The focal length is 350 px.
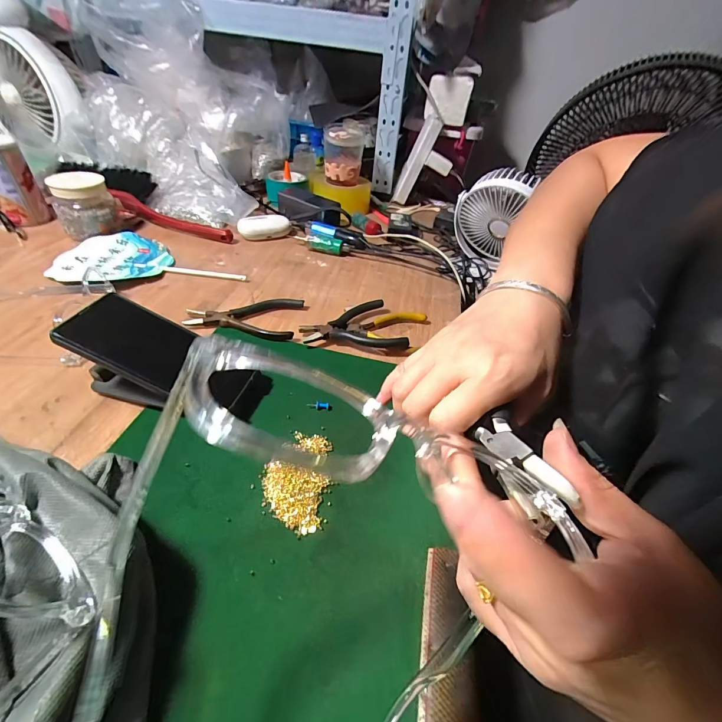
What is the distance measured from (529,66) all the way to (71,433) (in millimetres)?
1285

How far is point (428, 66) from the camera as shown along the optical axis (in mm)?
956

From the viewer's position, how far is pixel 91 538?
0.662ft

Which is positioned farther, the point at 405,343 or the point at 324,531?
the point at 405,343

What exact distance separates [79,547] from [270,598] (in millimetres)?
120

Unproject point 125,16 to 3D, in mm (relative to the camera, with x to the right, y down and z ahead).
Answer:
(-446, -652, 659)

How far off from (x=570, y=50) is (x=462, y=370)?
52.24 inches

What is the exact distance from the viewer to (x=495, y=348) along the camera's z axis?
18.4 cm

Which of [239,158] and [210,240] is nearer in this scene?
[210,240]

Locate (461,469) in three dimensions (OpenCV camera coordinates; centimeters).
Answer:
(3.7, 4.0, 12.9)

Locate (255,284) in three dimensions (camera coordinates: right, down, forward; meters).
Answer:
(-0.155, -0.113, 0.512)

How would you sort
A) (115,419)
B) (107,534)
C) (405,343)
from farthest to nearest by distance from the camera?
(405,343) → (115,419) → (107,534)

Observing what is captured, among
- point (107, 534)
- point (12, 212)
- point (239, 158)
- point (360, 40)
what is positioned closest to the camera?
point (107, 534)

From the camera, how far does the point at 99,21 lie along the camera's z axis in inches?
25.31

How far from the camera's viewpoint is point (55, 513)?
206 millimetres

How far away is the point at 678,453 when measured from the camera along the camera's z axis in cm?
16.9

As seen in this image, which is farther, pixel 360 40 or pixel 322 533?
pixel 360 40

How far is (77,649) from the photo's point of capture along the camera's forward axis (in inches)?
6.66

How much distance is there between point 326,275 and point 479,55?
81.8cm

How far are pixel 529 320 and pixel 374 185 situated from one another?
73.3 centimetres

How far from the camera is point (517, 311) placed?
199 mm

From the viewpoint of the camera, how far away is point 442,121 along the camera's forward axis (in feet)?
2.392

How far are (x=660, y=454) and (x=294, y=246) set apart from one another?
575mm
